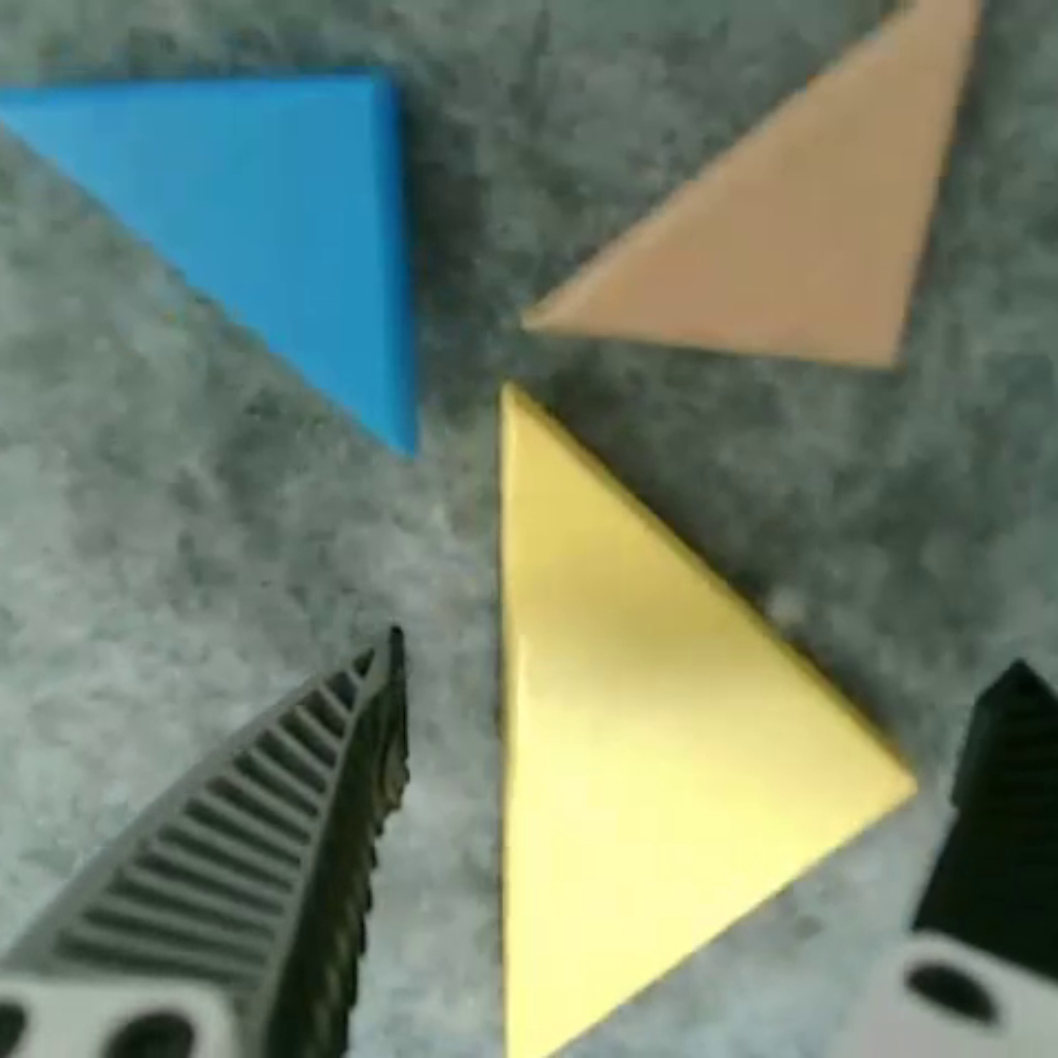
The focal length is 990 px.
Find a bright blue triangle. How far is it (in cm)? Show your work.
Location: (263, 208)
Opposite edges: (187, 280), (361, 72)
Size in the image = √((361 − 187)² + (280 − 72)²) = 271 px
Physical size ≈ 2.9 cm
Distance = focal length × physical size ÷ size in the image = 990 × 2.9 ÷ 271 = 10.6 cm
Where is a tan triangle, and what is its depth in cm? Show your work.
Location: (781, 245)
Opposite edges: (736, 144), (900, 344)
Size in the image = √((900 − 736)² + (344 − 144)²) = 259 px
Physical size ≈ 3.0 cm
Distance = focal length × physical size ÷ size in the image = 990 × 3.0 ÷ 259 = 11.5 cm
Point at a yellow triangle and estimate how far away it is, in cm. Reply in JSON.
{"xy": [651, 750], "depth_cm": 13.5}
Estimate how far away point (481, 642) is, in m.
0.14
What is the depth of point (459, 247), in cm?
11.6
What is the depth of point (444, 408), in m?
0.12
